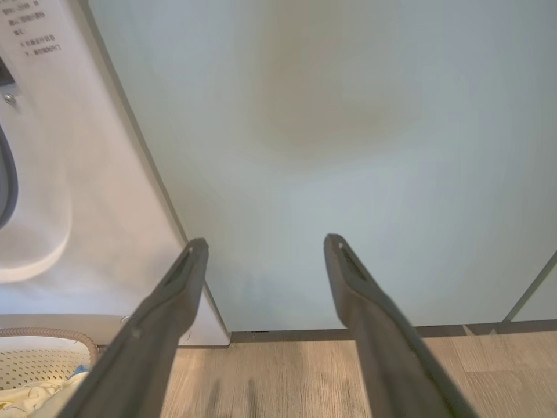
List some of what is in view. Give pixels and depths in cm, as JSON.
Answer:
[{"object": "white washing machine", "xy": [71, 174], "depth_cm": 25.3}]

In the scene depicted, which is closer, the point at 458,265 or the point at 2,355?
the point at 458,265

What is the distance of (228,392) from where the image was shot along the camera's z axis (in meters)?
0.455

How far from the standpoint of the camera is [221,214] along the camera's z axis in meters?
0.283

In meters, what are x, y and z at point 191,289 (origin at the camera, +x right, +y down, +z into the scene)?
(-0.026, 0.024, 0.084)

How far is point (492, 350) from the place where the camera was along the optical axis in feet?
1.557

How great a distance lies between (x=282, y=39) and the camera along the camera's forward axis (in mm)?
184

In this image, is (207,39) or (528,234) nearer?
(207,39)

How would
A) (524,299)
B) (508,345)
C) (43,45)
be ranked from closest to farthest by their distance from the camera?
(43,45), (524,299), (508,345)

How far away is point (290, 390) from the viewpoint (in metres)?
0.452

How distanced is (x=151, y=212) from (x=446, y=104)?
274 mm

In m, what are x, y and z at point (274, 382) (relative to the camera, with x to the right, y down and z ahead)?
(-0.007, 0.284, 0.463)

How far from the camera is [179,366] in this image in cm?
49.1

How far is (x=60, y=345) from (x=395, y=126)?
54.5cm

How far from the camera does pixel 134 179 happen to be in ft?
0.835

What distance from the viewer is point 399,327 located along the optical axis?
70 mm

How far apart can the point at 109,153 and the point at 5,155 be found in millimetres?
126
